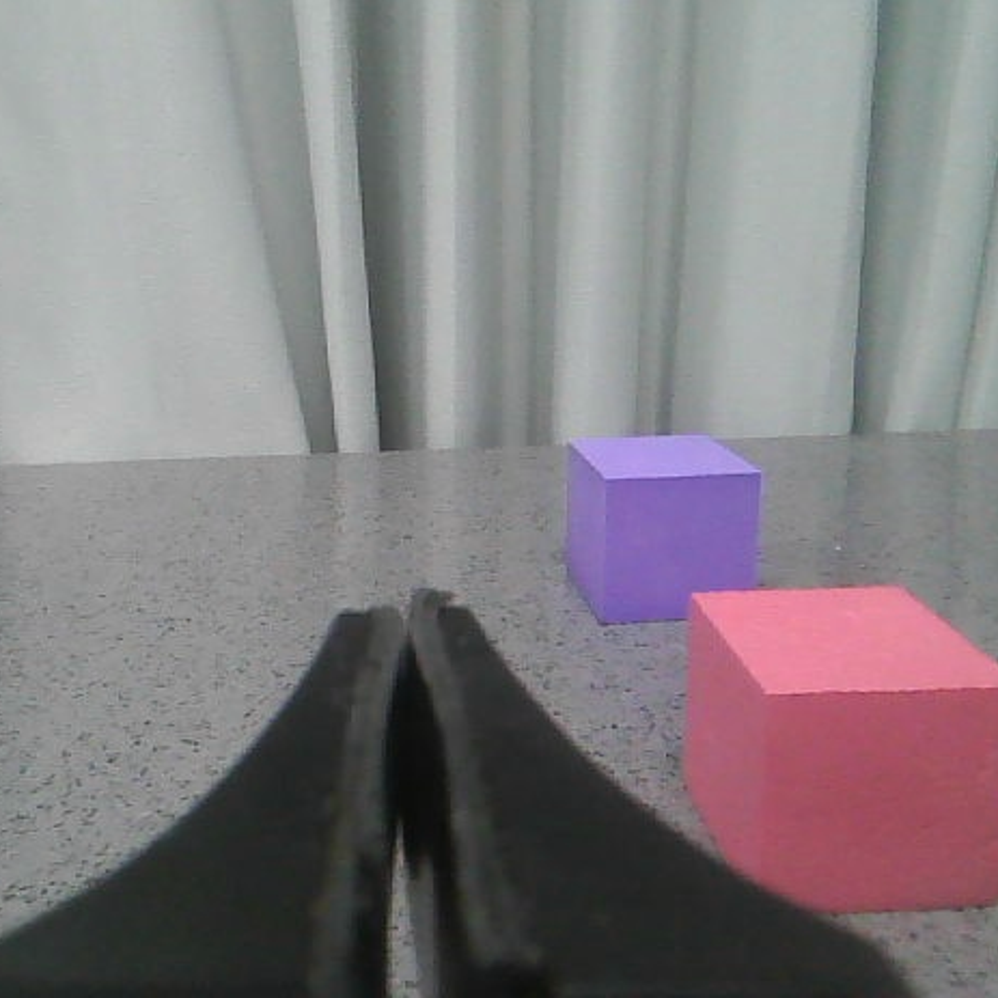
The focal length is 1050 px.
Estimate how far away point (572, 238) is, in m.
0.664
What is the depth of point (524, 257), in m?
0.683
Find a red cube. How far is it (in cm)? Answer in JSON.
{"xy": [854, 751], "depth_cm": 24.5}
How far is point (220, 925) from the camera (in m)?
0.060
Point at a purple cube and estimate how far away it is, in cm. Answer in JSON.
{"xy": [662, 524], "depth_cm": 40.6}
